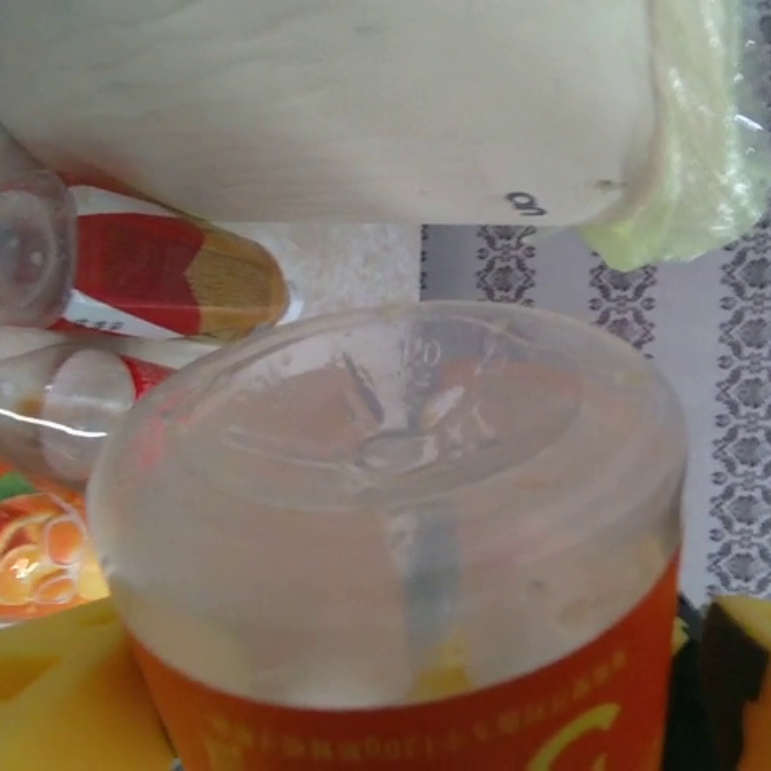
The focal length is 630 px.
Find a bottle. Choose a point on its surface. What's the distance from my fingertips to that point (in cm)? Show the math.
Where the fingertips would meet: at (452, 621), depth ~ 9.4 cm
Bottle: at (74, 256), depth ~ 24.8 cm
Ahead = object depth - fingertip depth = 24.8 - 9.4 = 15.4 cm
Right of the fingertips ~ -14.8 cm
Down from the fingertips ~ -8.8 cm
Straight-line distance = sqrt(ahead**2 + right**2 + down**2) = sqrt(15.4**2 + (-14.8)**2 + (-8.8)**2) = 23.1 cm
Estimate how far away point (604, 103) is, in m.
0.179
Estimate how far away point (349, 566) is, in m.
0.061
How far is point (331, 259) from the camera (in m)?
0.531
